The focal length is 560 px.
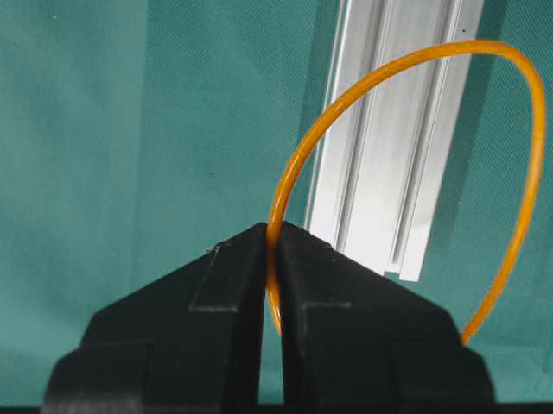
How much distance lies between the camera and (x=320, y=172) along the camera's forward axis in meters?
0.273

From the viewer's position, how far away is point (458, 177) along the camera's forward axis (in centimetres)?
30.5

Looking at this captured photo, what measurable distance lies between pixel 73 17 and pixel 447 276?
24.7 cm

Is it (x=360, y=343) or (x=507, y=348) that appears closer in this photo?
(x=360, y=343)

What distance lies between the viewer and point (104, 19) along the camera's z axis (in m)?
0.272

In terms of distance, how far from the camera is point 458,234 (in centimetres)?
32.3

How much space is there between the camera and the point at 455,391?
68 mm

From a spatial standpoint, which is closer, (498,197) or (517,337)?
(498,197)

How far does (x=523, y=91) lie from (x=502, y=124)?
0.062 feet

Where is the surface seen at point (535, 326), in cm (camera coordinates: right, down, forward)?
(16.8, 7.1, 36.0)

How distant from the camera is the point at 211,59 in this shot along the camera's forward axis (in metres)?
0.280

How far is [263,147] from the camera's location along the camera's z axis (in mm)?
297

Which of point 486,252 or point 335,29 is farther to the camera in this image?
point 486,252

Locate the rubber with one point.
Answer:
(298,159)

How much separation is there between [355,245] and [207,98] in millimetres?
107

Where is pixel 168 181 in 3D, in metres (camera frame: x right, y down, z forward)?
(-0.057, -0.018, 0.304)

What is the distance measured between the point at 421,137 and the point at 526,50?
7.4 centimetres

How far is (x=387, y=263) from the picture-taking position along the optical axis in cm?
29.7
